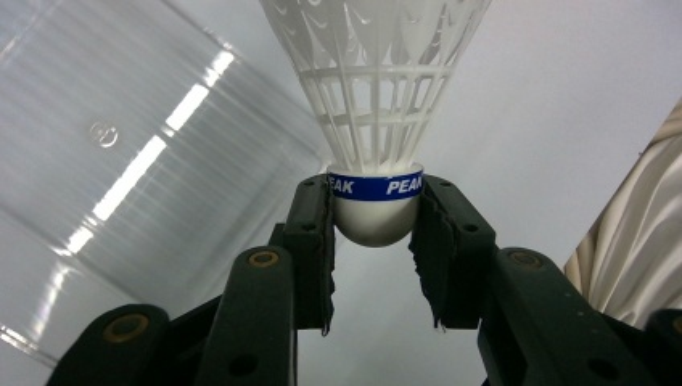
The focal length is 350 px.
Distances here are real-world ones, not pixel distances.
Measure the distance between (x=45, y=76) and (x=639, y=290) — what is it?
471 millimetres

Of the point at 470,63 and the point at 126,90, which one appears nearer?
the point at 126,90

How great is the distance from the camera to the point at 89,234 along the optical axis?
220 millimetres

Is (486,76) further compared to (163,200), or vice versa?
(486,76)

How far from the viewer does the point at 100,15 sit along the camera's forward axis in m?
0.22

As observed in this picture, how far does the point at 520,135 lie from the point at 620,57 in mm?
105

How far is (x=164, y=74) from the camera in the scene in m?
0.22

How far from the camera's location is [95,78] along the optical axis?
0.716 ft

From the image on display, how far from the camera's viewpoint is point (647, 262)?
296 mm

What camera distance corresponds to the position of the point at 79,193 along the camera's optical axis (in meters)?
0.22

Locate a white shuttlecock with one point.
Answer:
[375,121]

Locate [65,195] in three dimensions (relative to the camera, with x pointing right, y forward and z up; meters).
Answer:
(-0.173, 0.217, -0.001)

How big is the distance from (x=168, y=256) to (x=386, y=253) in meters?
0.15

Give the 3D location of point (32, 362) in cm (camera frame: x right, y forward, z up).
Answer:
(-19.3, 21.8, -10.6)

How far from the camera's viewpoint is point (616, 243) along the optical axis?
11.78 inches

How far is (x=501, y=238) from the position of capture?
25.9cm

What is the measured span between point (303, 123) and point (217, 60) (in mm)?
69

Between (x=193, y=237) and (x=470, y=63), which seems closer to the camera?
(x=193, y=237)
